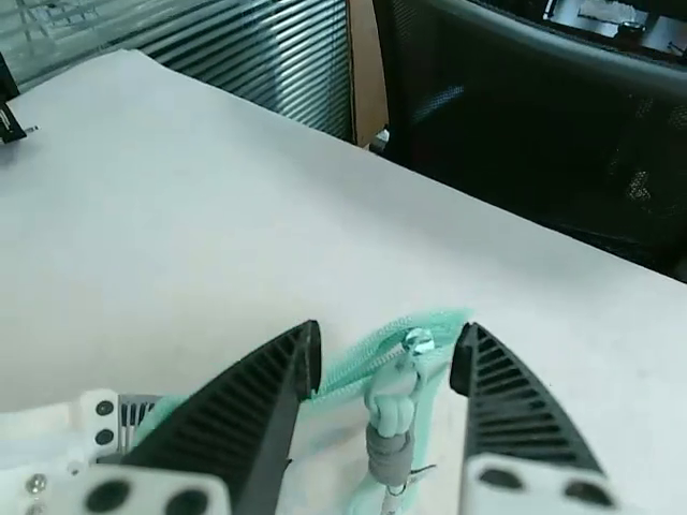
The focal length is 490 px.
measured depth of pixel (353, 176)	53.9 centimeters.
measured depth of pixel (222, 324)	41.3 centimeters.
measured depth of pixel (662, 474)	34.3 centimeters.
measured depth of pixel (154, 373)	38.0 centimeters.
